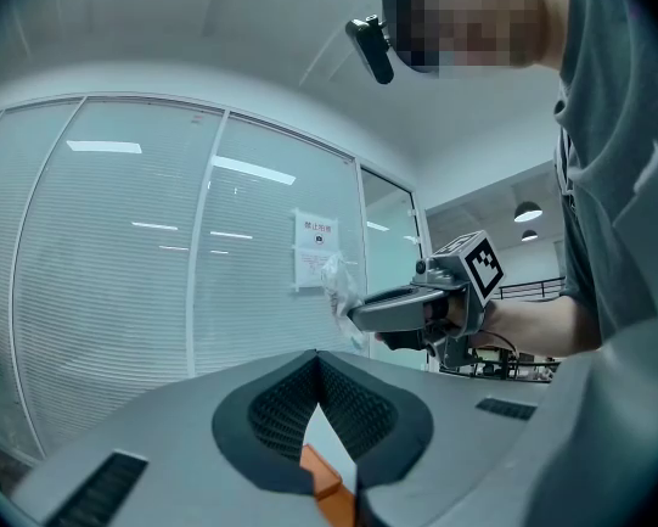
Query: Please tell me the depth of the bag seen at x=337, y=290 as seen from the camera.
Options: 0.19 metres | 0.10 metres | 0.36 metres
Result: 0.19 metres
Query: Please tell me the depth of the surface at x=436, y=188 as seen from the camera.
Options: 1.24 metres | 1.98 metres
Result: 1.98 metres
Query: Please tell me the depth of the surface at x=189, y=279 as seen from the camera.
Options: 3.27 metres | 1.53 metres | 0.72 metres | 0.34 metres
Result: 0.72 metres
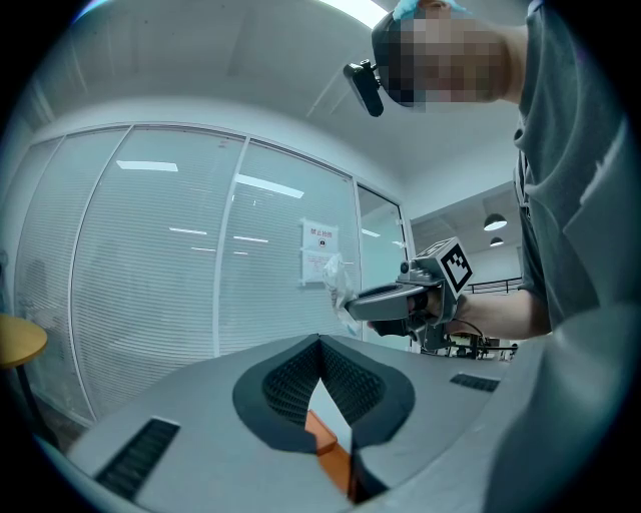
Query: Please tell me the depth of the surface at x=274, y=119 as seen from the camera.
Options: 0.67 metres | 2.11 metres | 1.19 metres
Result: 1.19 metres
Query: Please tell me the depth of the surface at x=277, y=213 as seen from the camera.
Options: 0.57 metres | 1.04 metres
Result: 1.04 metres
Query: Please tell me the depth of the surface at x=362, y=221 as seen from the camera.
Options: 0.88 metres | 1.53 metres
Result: 1.53 metres
